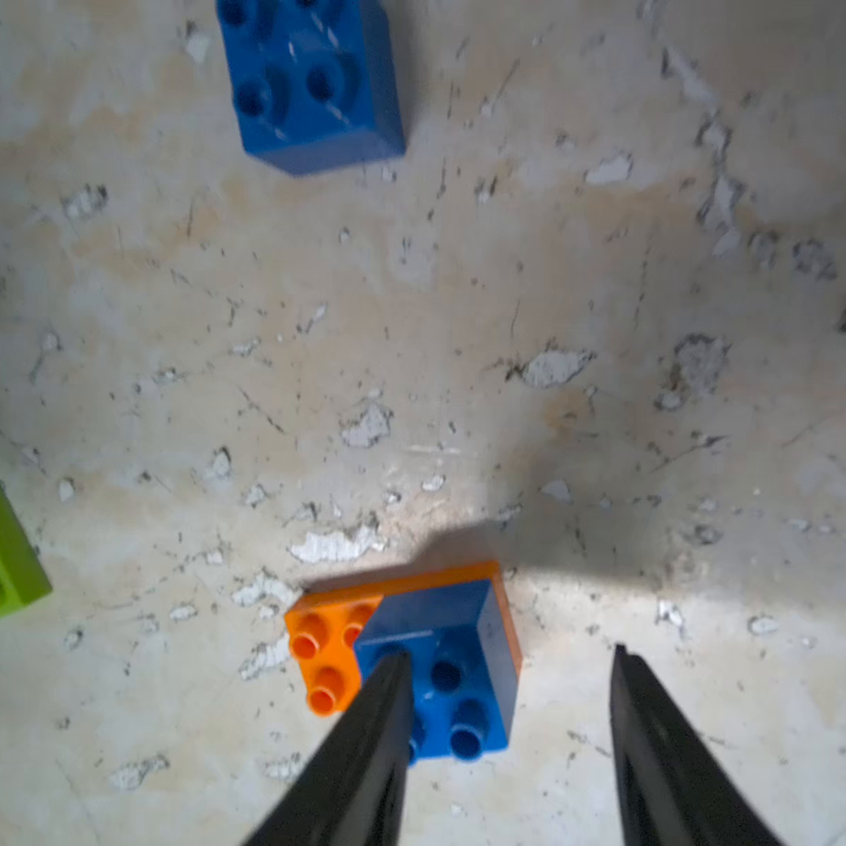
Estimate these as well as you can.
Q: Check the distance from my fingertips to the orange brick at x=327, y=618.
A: 6.0 centimetres
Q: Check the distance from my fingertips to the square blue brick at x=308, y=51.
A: 12.8 centimetres
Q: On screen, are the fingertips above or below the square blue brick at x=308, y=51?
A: below
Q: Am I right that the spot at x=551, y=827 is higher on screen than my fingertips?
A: no
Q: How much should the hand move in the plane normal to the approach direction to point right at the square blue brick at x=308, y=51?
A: 4.0 centimetres to the left and 10.7 centimetres up
